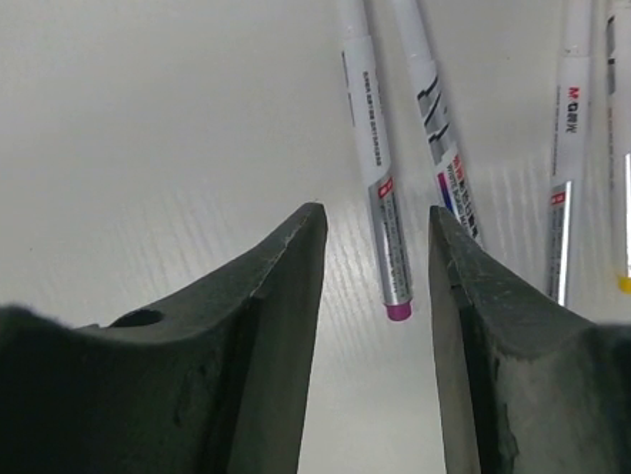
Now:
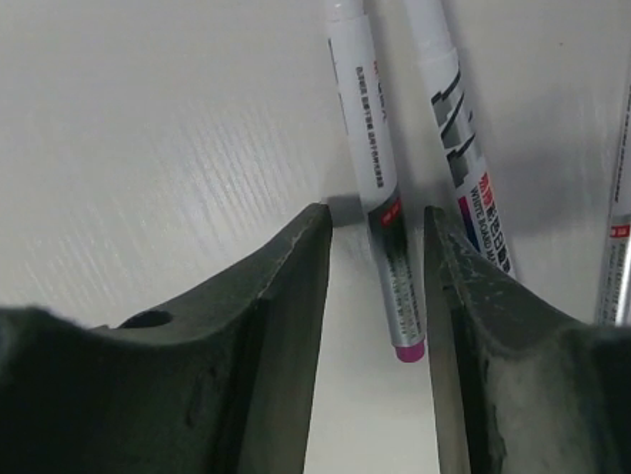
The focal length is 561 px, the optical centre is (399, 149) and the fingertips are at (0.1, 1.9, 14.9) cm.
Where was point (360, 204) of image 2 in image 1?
[362, 181]
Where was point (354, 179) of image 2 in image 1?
[358, 159]
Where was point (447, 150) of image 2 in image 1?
[429, 135]
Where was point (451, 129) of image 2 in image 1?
[432, 119]
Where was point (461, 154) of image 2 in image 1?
[439, 138]
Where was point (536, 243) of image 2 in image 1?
[496, 210]
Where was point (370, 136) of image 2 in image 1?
[372, 124]
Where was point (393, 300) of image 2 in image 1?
[387, 263]
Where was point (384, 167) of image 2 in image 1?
[382, 149]
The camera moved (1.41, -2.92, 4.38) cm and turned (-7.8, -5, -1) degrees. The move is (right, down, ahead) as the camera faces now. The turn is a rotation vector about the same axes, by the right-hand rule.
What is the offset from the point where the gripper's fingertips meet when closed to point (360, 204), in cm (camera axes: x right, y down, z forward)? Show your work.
Match in image 1: (362, 181)
Lens distortion: small
Without the rotation = (362, 181) rotated by (7.8, 5, 1) degrees = (411, 104)
Shift in y = 104 - 204 = -100 px
Pixels from centre = 104 - 149 = -45 px
Depth = (focal length * move down - pixels from centre * move ahead) / shift = (561 * (-2.92) - (-45) * 4.38) / (-100) = (-1638.12 - (-197.1)) / (-100) = -1441.02 / (-100) = 14.4 cm
Right of the camera = (x - centre x) * depth / focal length = (360 - 399) * 14.4 / 561 = -1.0 cm
Down from the camera = (y - centre y) * depth / focal length = (204 - 149) * 14.4 / 561 = 1.4 cm
From the fingertips = (right, down, depth) - fingertips = (-1.0, 1.4, 14.4) - (0.1, 1.9, 14.9) = (-1.1, -0.5, -0.5) cm
Is that point where the fingertips would close? yes
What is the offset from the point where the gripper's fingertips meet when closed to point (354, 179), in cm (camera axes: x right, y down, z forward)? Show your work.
Match in image 1: (358, 159)
Lens distortion: small
Without the rotation = (358, 159) rotated by (7.8, 5, 1) degrees = (407, 82)
Shift in y = 82 - 179 = -97 px
Pixels from centre = 82 - 149 = -67 px
Depth = (focal length * move down - pixels from centre * move ahead) / shift = (561 * (-2.92) - (-67) * 4.38) / (-97) = (-1638.12 - (-293.46)) / (-97) = -1344.66 / (-97) = 13.9 cm
Right of the camera = (x - centre x) * depth / focal length = (354 - 399) * 13.9 / 561 = -1.1 cm
Down from the camera = (y - centre y) * depth / focal length = (179 - 149) * 13.9 / 561 = 0.7 cm
From the fingertips = (right, down, depth) - fingertips = (-1.1, 0.7, 13.9) - (0.1, 1.9, 14.9) = (-1.2, -1.2, -1.0) cm
Is that point where the fingertips would close? maybe
